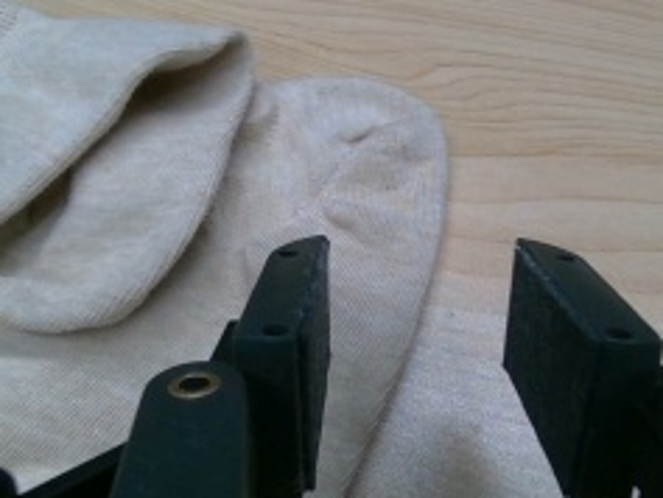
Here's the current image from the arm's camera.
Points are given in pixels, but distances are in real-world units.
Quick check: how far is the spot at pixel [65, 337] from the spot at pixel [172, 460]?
They're about 8.9 cm apart.

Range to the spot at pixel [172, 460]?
About 5.8 cm.

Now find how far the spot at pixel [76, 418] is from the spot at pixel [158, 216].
roughly 4.6 cm

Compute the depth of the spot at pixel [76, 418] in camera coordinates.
12.6 cm or so.

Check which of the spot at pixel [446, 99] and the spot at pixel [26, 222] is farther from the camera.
The spot at pixel [446, 99] is farther.

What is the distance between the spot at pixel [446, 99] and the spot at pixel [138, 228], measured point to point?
Estimated: 9.7 cm.

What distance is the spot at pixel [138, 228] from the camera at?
It's 14.0 cm away.

